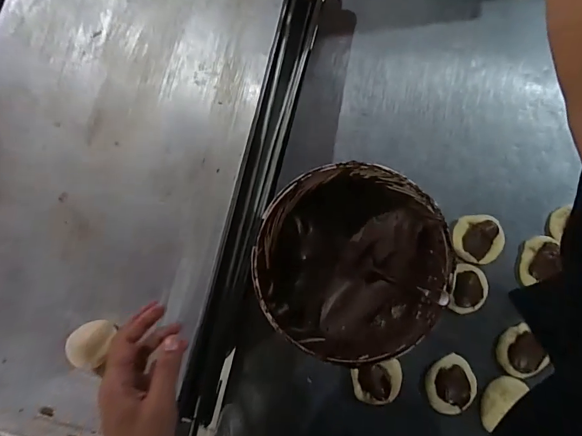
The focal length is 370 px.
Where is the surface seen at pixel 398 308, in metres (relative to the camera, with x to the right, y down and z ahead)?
(0.135, 0.110, 0.452)

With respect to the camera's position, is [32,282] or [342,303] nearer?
[342,303]

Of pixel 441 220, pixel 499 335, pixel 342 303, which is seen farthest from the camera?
pixel 499 335

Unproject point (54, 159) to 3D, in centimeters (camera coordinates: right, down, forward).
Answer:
(-31.9, -8.5, 55.1)

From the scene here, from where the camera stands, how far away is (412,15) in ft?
1.862

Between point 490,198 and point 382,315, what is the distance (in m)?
0.277

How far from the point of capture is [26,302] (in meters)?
0.561

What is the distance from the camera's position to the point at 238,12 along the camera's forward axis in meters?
0.530

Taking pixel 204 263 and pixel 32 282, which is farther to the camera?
pixel 32 282

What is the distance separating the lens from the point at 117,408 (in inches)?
13.97

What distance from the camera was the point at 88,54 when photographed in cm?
56.8

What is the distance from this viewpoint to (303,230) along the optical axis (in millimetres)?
505

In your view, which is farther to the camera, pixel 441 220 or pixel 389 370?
pixel 389 370

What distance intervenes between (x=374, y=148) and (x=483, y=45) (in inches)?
10.11

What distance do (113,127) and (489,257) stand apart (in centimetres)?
58.3

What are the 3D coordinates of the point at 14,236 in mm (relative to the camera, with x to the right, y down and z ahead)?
(-370, 20, 566)

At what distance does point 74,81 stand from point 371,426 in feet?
2.120

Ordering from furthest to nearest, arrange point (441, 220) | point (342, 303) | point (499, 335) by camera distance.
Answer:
point (499, 335), point (342, 303), point (441, 220)

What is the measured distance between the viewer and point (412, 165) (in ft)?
1.846

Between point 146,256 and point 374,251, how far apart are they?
0.302 m

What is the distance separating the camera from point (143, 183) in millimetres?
534

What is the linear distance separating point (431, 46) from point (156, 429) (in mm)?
614

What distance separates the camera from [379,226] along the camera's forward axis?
0.468 meters
